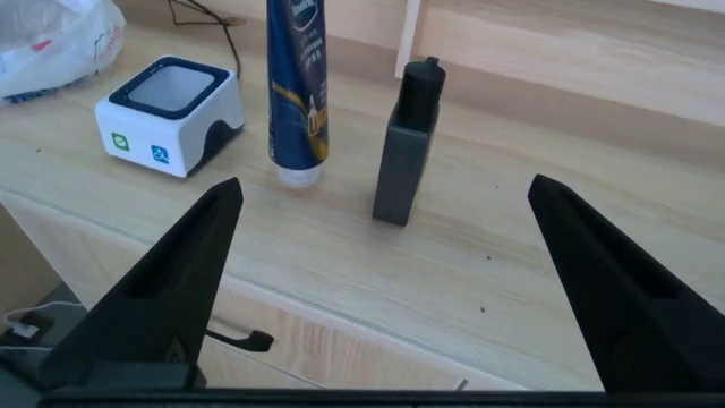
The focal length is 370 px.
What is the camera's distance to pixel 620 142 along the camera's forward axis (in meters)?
0.50

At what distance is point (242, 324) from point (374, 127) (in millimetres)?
275

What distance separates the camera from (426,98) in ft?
0.86

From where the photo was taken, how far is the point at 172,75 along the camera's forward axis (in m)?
0.39

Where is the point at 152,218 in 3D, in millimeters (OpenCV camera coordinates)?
(-192, 13, 343)

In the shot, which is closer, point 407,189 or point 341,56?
point 407,189

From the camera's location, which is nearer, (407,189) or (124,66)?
(407,189)

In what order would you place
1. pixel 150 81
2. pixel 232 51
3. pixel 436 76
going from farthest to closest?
pixel 232 51, pixel 150 81, pixel 436 76

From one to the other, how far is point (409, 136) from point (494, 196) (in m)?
0.17

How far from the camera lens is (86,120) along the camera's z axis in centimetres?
43.3

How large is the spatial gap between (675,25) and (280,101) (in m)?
0.55

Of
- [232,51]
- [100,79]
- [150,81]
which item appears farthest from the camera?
[232,51]

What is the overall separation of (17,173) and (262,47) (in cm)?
37.9

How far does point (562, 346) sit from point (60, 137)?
54.0 centimetres

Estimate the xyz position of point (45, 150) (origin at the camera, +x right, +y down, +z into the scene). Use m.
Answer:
(-0.335, -0.058, 0.394)

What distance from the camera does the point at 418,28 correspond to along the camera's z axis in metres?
0.56

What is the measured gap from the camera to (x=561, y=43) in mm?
559

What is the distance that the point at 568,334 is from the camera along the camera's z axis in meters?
0.29

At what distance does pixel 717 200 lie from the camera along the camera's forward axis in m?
0.43

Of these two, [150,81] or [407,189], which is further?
[150,81]

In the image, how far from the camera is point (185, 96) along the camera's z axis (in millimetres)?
364

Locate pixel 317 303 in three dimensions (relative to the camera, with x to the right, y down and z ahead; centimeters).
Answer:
(-3.3, 8.0, 30.0)

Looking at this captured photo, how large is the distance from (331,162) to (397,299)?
0.18m
